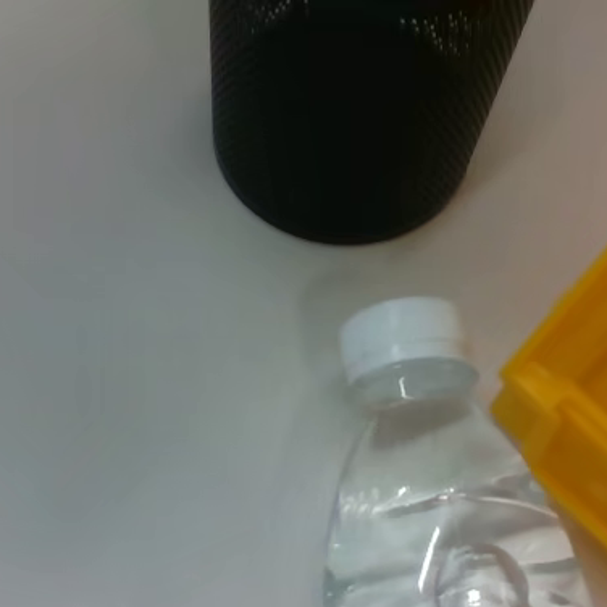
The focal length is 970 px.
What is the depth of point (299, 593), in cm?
25.8
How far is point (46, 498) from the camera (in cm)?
26.3
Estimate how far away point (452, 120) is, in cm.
25.4
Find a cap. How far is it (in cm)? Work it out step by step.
Location: (401, 330)
Edge pixels: (341, 346), (460, 324)
Size in pixels = √((460 - 341)² + (346 - 324)²) = 121 px
Actual size ≈ 3.0 cm
Depth = focal length · actual size / size in pixels = 970 · 3.0 / 121 = 24.0 cm
